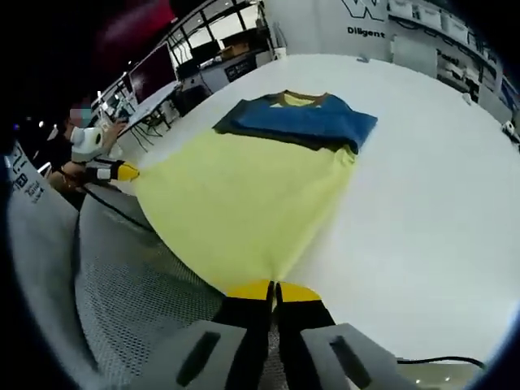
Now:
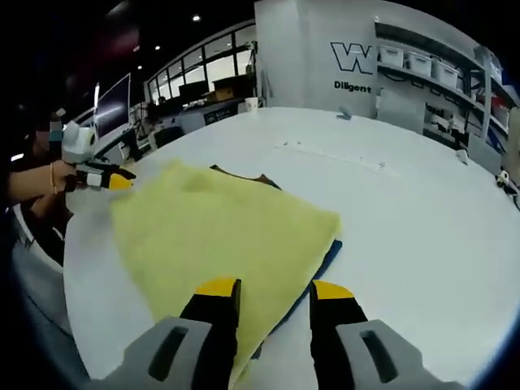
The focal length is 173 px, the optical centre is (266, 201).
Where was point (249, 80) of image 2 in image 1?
[260, 33]
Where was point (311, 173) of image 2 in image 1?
[350, 94]
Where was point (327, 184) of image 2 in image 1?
[361, 99]
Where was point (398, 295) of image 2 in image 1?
[411, 145]
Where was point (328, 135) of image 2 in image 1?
[354, 73]
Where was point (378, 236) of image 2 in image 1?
[395, 122]
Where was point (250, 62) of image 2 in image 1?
[259, 17]
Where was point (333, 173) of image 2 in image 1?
[363, 94]
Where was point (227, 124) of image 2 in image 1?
[267, 70]
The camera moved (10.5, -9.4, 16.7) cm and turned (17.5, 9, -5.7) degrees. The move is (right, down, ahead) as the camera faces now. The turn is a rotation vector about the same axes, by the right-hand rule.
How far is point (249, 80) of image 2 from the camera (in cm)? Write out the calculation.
Match in image 1: (260, 33)
Lens distortion: too large to triangulate
Estimated depth ~ 231.5 cm
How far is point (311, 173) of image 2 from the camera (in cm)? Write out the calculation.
Match in image 1: (350, 94)
Lens distortion: too large to triangulate
Estimated depth ~ 29.9 cm
